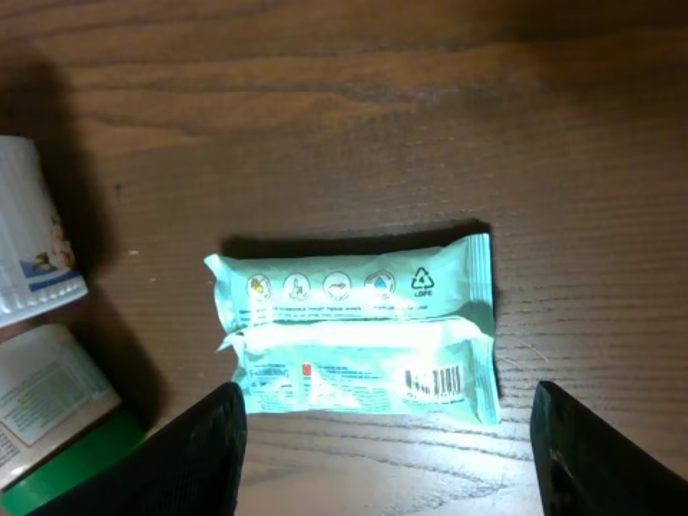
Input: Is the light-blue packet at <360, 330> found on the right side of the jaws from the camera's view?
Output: no
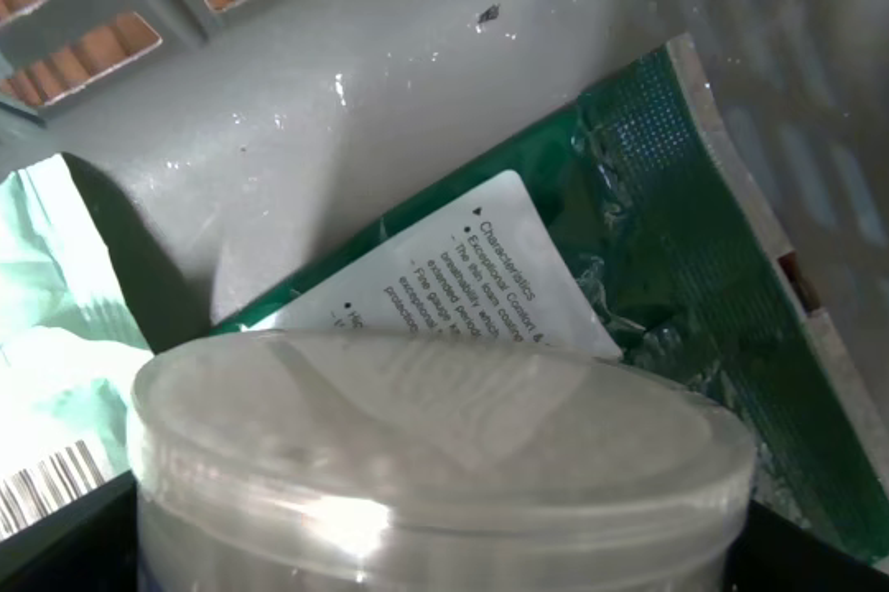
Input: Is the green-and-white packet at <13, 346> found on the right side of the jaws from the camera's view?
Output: no
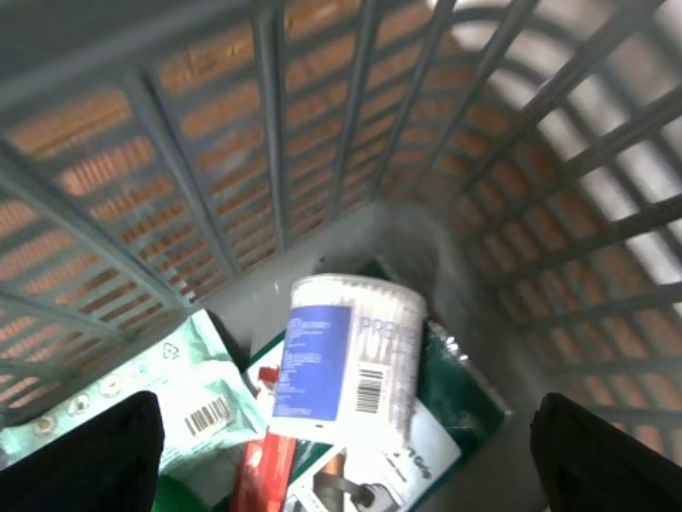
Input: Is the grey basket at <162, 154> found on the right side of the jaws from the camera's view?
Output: no
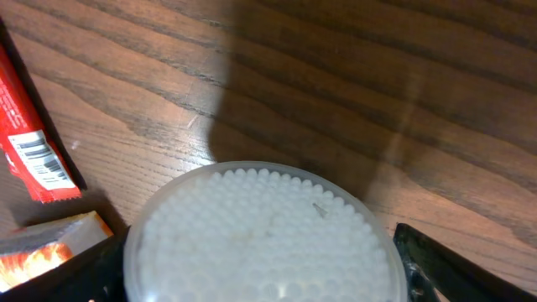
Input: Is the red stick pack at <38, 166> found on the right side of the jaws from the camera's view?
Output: no
